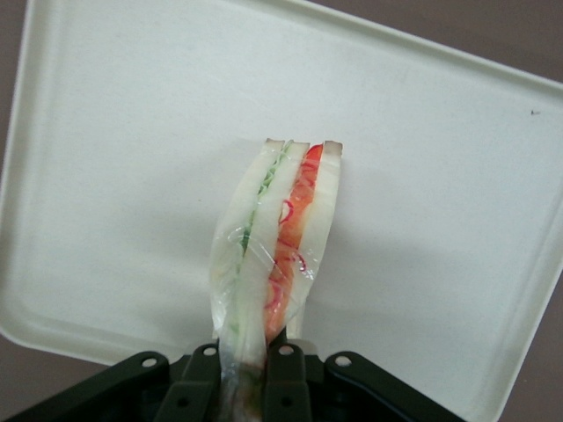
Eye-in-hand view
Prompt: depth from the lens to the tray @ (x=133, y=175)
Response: 23 centimeters.

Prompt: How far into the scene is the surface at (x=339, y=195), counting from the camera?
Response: 23 centimeters.

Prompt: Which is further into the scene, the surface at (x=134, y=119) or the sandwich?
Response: The surface at (x=134, y=119).

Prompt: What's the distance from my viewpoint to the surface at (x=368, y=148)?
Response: 23 centimeters.

